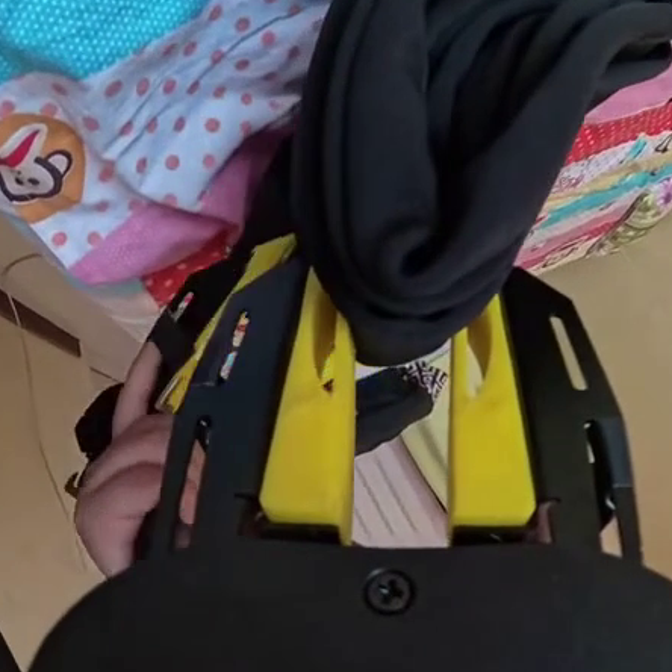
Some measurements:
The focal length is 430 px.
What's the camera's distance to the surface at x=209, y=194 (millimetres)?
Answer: About 240 millimetres
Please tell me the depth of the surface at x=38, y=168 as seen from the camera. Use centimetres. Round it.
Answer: About 17 centimetres
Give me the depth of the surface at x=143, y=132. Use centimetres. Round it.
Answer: About 18 centimetres
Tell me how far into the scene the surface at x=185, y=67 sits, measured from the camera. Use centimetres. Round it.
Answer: About 17 centimetres
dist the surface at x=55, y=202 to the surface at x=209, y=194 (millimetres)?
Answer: About 89 millimetres
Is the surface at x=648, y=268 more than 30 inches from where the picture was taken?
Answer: Yep
